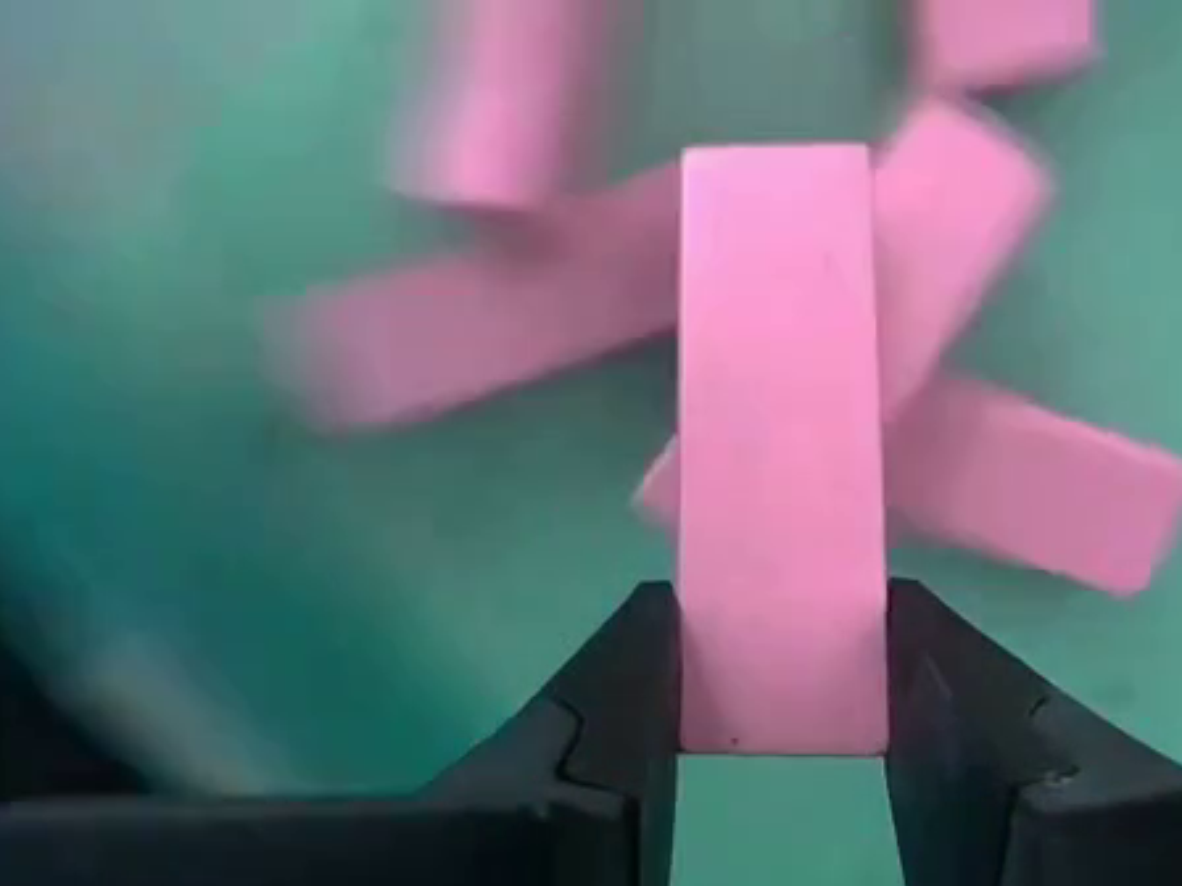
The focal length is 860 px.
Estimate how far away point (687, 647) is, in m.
0.095
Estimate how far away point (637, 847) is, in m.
0.065
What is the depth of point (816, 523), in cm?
9.4
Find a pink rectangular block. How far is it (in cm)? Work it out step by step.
Pixel: (993, 43)
Edges: (914, 46), (1096, 46)
Apparent size = 1096 - 914 = 182 px
Physical size: about 2.8 cm
Distance from the camera = focal length * physical size / apparent size = 860 * 2.8 / 182 = 13.2 cm
